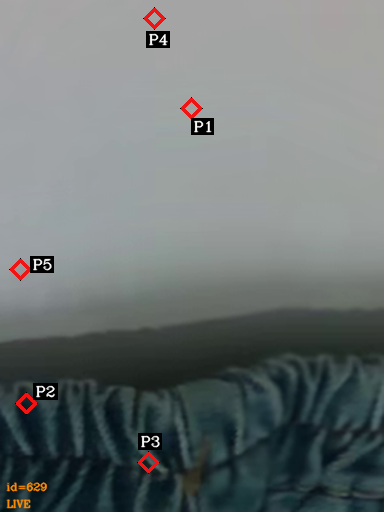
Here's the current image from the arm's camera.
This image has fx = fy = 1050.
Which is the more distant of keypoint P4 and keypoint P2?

Keypoint P2

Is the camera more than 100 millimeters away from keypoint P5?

Yep

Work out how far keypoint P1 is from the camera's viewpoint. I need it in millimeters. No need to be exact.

257 millimeters

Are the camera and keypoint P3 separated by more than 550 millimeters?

Nope

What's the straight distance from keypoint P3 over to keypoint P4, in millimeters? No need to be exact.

123 millimeters

